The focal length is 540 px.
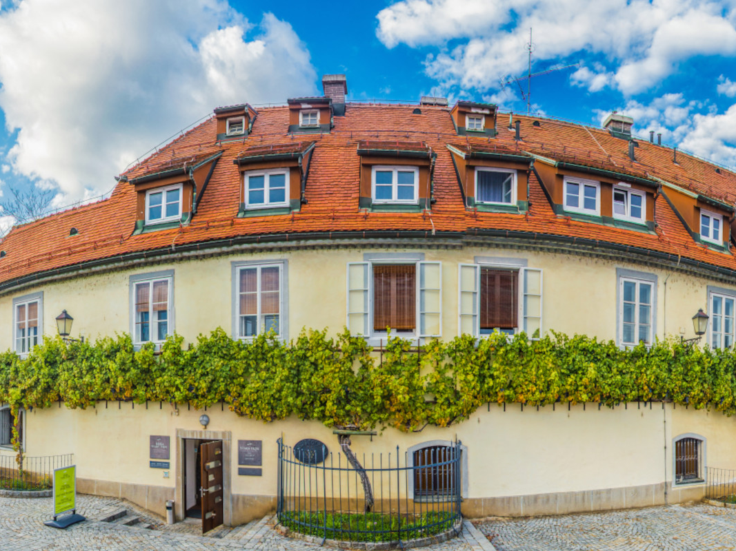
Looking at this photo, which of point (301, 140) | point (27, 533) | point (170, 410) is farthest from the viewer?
point (301, 140)

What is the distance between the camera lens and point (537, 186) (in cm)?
1501

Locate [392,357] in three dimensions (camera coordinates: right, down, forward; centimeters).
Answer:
(55, 186, 1236)

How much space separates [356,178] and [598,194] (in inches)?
266

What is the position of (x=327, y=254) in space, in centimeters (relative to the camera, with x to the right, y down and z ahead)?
(-96, -51, 1307)

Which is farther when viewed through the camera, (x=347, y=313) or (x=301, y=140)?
(x=301, y=140)

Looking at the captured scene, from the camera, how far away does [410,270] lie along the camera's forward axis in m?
13.1

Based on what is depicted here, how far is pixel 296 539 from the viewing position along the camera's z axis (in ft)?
36.0

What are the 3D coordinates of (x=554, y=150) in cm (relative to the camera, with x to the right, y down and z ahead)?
(615, -413, 1787)

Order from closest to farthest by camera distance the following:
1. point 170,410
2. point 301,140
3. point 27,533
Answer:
point 27,533, point 170,410, point 301,140

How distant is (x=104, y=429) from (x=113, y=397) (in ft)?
3.54

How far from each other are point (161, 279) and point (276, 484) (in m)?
6.02

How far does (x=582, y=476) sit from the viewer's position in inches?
520

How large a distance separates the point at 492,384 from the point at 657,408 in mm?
4979

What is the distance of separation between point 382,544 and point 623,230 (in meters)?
10.3

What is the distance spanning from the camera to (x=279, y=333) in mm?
13028

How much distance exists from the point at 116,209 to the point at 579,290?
1369 cm

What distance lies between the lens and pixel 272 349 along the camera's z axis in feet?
41.8

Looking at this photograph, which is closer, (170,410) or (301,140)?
(170,410)

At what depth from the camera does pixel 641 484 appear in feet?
45.0

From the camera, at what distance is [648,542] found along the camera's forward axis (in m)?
11.2

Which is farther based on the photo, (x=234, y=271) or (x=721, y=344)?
(x=721, y=344)

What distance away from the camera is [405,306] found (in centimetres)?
1290
